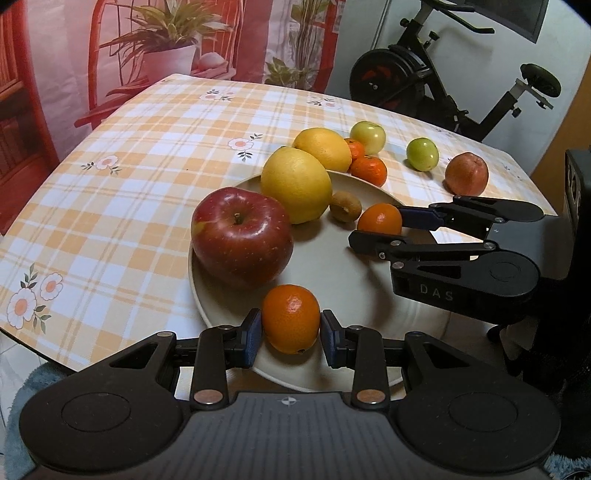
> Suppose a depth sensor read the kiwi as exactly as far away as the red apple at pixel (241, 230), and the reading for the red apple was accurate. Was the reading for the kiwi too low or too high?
too low
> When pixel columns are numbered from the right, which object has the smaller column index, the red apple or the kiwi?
the kiwi
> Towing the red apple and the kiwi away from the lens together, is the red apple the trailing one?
yes
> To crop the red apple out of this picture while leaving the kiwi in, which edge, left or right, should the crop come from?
left
